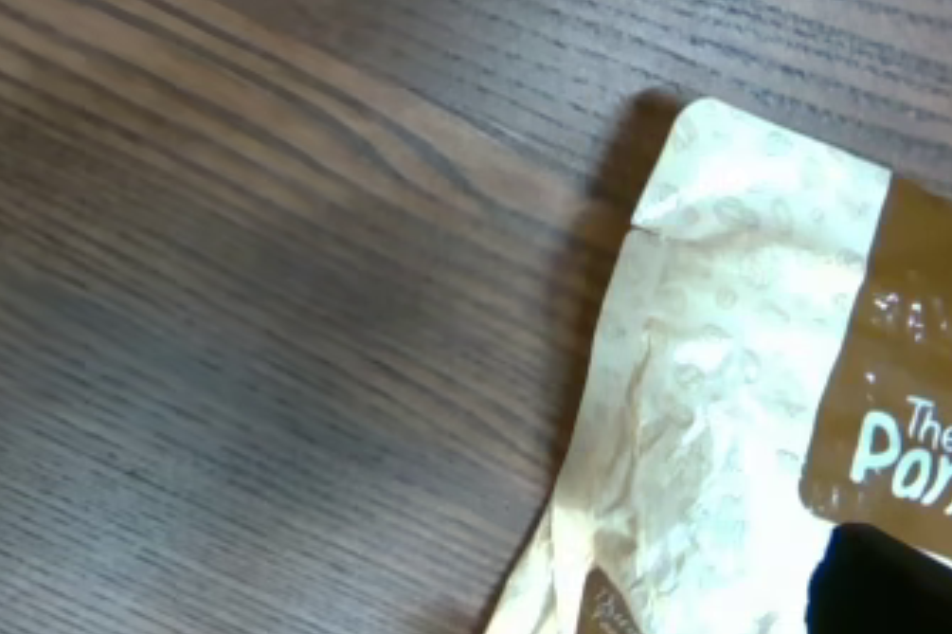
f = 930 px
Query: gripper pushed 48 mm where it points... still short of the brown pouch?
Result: Yes.
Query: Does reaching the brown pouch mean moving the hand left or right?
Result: Right.
